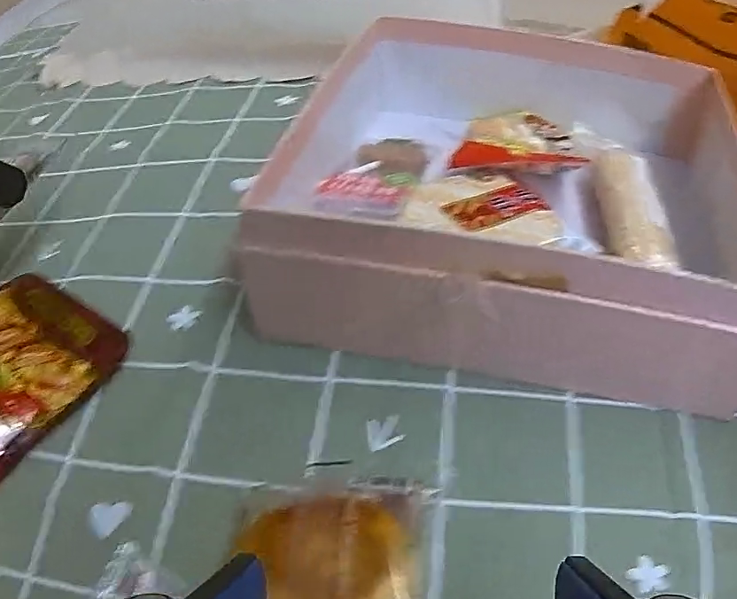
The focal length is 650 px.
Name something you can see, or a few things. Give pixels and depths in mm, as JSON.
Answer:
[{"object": "pink open box", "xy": [507, 309], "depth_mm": 230}, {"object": "orange carton", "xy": [728, 50], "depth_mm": 347}]

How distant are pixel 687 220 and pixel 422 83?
0.172 metres

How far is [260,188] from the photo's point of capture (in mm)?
246

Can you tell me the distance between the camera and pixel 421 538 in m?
0.209

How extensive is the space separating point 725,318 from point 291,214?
0.155 meters

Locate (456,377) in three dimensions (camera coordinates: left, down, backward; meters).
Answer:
(-0.035, 0.030, -0.258)

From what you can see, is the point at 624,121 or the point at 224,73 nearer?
the point at 624,121

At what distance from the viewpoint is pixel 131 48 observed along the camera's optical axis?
48.9 cm

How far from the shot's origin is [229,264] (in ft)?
1.022

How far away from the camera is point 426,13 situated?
41.2cm

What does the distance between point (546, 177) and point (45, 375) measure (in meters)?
0.272

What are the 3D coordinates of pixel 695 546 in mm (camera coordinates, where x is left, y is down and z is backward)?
(-115, 84, -200)

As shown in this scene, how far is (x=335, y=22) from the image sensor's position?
17.07 inches

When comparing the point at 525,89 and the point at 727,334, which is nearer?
the point at 727,334

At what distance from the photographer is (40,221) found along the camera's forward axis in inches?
13.92

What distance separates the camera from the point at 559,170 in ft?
1.083

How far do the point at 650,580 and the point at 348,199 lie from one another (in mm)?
198

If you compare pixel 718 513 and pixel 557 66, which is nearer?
pixel 718 513
